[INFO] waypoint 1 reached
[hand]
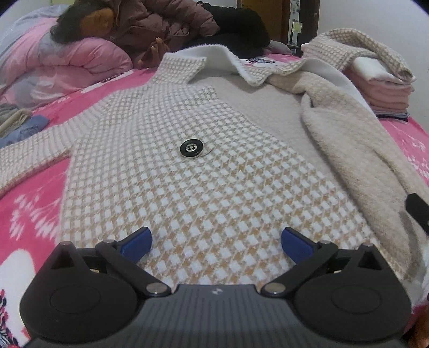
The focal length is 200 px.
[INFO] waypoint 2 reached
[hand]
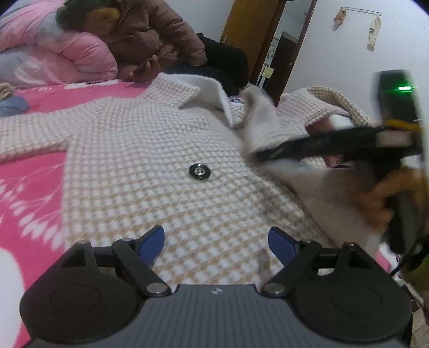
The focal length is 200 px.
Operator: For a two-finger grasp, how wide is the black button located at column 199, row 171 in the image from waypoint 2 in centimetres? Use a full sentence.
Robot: The black button located at column 199, row 171 in the image from waypoint 2 has a width of 3 cm.
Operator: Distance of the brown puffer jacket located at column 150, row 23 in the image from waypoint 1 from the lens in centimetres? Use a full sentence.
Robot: The distance between the camera and the brown puffer jacket located at column 150, row 23 in the image from waypoint 1 comes out to 56 cm.
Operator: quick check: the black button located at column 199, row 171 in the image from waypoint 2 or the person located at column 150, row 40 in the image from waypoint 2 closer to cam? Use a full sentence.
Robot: Between the person located at column 150, row 40 in the image from waypoint 2 and the black button located at column 199, row 171 in the image from waypoint 2, the nearer to the camera turns out to be the black button.
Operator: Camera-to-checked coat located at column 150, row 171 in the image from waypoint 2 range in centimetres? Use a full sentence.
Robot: The checked coat located at column 150, row 171 in the image from waypoint 2 lies at roughly 22 cm from the camera.
